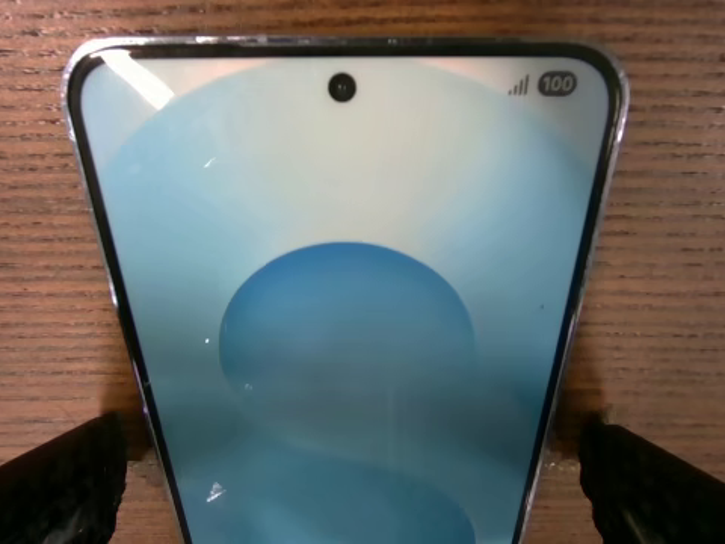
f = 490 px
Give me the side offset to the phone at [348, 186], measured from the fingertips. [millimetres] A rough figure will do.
left 1

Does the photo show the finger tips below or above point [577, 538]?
above

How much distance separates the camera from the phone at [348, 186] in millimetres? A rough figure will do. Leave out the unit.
67

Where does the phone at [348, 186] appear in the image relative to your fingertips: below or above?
above

